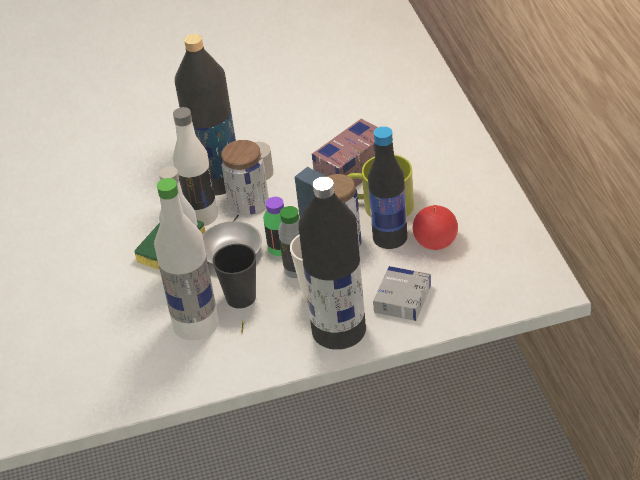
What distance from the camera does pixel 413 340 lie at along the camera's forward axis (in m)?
2.221

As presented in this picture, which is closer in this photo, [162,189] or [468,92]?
[162,189]

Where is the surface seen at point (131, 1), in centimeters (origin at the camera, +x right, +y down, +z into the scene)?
(-40.7, -51.5, 301.3)

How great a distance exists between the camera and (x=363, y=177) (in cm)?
239.7

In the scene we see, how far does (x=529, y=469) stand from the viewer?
289.1 centimetres

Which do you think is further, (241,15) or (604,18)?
(241,15)

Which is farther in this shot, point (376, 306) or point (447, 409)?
point (447, 409)

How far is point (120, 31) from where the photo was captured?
115.44 inches

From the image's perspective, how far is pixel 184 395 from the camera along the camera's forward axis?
85.71 inches

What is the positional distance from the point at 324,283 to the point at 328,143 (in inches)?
17.46

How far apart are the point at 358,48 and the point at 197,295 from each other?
2.701ft

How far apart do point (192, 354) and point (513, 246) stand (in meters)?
0.571

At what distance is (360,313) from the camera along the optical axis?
7.204ft

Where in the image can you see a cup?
(236, 274)

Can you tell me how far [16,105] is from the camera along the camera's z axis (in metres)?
2.771

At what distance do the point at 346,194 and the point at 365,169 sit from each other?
0.483ft

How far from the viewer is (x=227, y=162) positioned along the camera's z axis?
239.9 cm

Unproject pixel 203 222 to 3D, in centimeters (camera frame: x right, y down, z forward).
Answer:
(-20.3, -3.0, 242.9)
